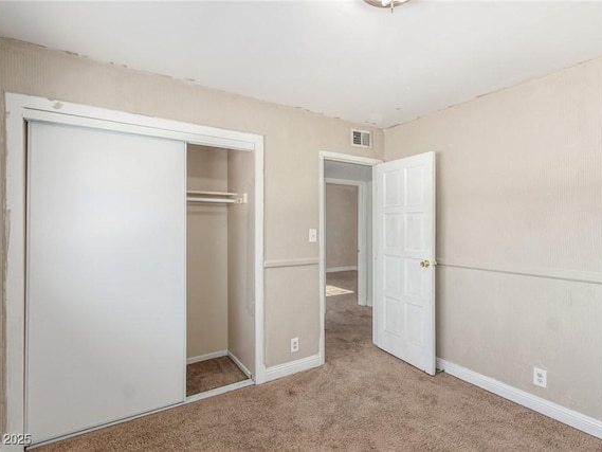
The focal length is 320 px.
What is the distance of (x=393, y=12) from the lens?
158 cm

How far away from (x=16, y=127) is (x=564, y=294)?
3587mm

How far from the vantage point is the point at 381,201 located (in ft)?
11.2

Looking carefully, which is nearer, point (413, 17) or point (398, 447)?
point (413, 17)

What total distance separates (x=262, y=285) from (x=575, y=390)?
7.59 feet

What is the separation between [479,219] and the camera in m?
2.64

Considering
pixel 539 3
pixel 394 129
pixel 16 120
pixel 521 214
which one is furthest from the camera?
pixel 394 129

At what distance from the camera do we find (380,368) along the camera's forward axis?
2972 millimetres

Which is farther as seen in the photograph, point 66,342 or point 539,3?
point 66,342

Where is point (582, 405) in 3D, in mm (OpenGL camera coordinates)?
(1839, -1174, -2052)

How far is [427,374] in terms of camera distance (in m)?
2.84

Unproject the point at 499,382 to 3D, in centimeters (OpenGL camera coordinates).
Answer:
(157, -123, -249)

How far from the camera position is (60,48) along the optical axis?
1.99 metres

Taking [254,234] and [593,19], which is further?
[254,234]

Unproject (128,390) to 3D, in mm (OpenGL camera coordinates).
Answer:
(-1190, -1135, -2268)

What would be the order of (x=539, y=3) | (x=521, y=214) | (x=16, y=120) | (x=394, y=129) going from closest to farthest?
(x=539, y=3), (x=16, y=120), (x=521, y=214), (x=394, y=129)

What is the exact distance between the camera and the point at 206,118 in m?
2.52

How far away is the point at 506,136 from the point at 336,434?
2.47m

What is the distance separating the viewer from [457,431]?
2.05m

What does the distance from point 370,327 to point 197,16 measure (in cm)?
380

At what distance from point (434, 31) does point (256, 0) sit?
959 mm

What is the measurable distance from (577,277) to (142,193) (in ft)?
9.83

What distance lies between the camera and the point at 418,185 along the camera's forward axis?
2.94 meters
